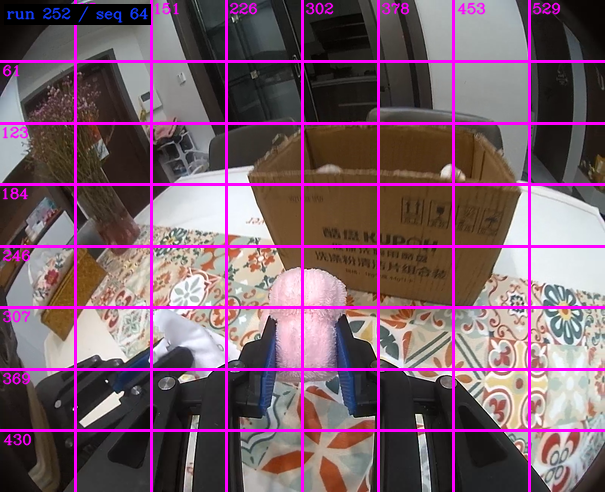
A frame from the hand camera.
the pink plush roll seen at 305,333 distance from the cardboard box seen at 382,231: 122 millimetres
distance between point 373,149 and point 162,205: 708 millimetres
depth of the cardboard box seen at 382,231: 183 millimetres
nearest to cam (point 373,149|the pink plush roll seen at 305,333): the pink plush roll seen at 305,333
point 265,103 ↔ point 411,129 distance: 1533 millimetres
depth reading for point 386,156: 266 millimetres
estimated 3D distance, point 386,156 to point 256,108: 1585 millimetres
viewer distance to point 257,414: 64 millimetres
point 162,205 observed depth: 671 millimetres
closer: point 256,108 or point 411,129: point 411,129
